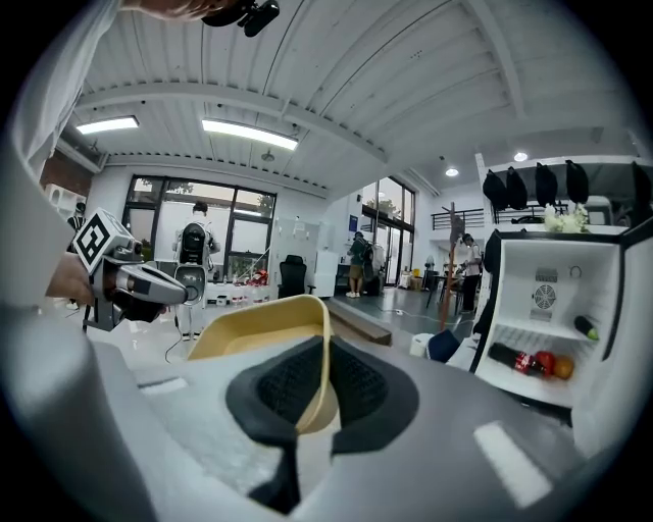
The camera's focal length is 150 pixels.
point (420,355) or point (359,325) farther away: point (359,325)
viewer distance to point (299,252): 3.10 m
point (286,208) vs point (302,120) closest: point (302,120)
